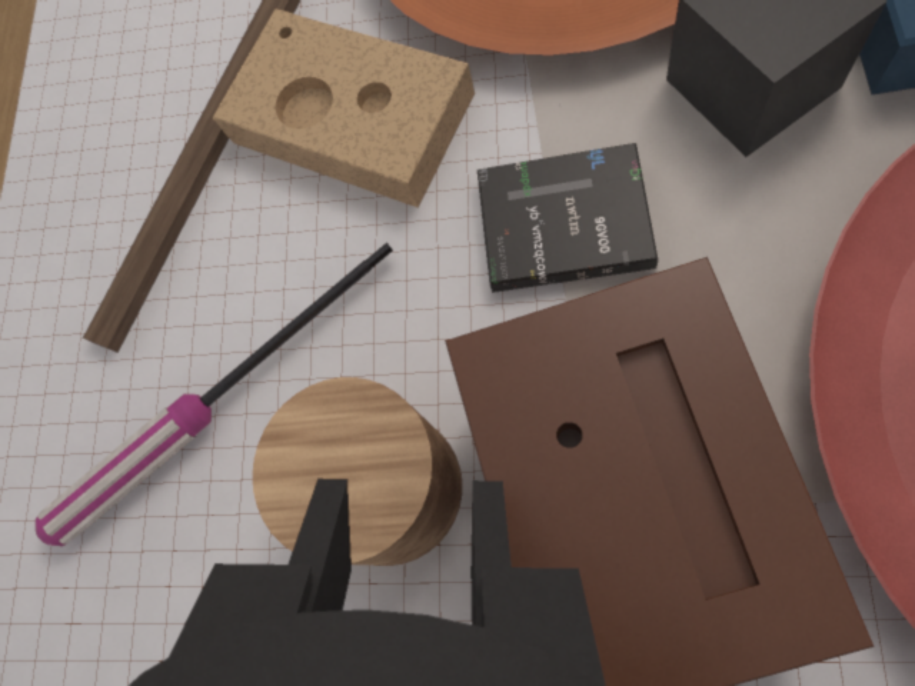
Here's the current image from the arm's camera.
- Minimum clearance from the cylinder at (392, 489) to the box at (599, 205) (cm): 5 cm
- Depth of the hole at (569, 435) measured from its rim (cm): 1 cm
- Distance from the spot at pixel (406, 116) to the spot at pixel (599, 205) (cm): 7 cm
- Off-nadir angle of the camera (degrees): 19 deg
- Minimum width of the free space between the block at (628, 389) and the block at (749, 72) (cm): 7 cm
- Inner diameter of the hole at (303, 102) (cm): 2 cm
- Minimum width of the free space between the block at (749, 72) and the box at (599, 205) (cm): 3 cm
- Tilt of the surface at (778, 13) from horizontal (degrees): 0 deg
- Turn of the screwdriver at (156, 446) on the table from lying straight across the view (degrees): 40 deg
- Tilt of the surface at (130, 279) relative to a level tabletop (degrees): 0 deg
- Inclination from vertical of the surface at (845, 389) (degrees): 63 deg
